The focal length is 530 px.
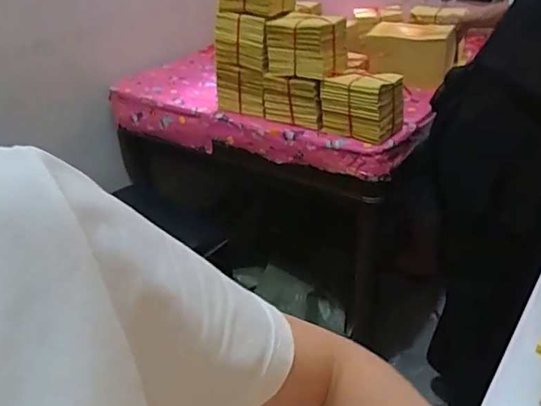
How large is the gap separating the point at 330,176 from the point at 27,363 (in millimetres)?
1206

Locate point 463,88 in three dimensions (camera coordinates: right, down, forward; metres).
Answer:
(0.431, -0.255, 1.170)

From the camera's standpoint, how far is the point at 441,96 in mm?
1251

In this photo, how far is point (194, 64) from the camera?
6.441ft

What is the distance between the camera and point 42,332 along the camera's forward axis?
184 mm

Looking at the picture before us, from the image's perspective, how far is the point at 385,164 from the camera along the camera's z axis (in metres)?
1.269

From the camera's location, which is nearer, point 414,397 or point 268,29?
point 414,397

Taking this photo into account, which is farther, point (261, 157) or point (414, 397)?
point (261, 157)

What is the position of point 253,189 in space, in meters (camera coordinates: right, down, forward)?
(-0.048, -0.039, 1.516)

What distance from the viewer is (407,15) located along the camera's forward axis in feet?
5.649

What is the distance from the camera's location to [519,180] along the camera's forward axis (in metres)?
1.046

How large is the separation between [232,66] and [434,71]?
56.5 cm

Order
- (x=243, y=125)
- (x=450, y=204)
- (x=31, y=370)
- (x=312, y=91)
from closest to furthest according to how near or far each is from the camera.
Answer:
(x=31, y=370) → (x=450, y=204) → (x=312, y=91) → (x=243, y=125)

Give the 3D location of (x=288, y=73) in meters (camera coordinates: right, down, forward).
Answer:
(0.045, -0.326, 1.343)

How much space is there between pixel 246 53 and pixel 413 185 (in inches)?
22.29

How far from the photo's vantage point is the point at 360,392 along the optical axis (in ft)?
1.042

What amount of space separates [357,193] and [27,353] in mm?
1183

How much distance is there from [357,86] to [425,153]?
0.734 feet

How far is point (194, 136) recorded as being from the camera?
1.592 meters

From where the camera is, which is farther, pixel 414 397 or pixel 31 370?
pixel 414 397

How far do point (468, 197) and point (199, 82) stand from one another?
1018mm

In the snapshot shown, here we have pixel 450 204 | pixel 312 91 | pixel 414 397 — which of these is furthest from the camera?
pixel 312 91

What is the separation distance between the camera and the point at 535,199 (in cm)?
103.7
